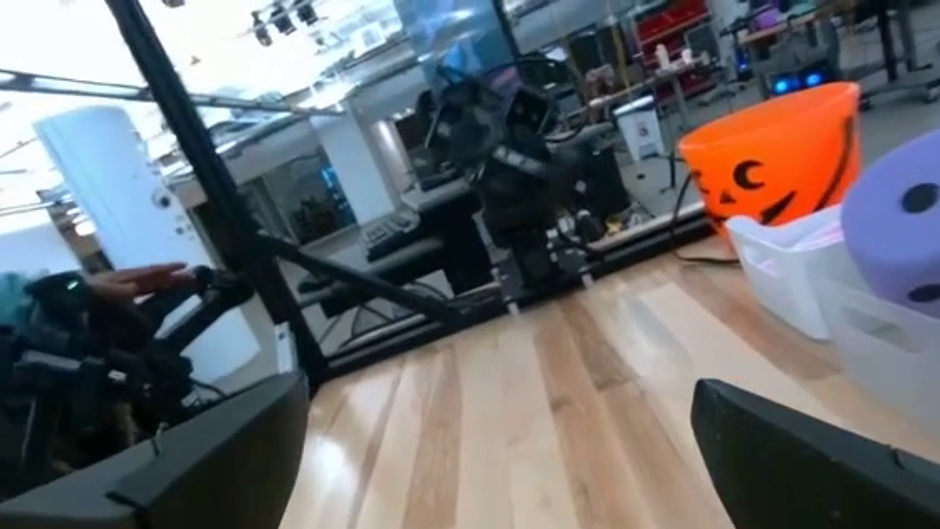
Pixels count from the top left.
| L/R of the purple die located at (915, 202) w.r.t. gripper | right |
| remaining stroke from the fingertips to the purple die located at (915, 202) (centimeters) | 19.5 |
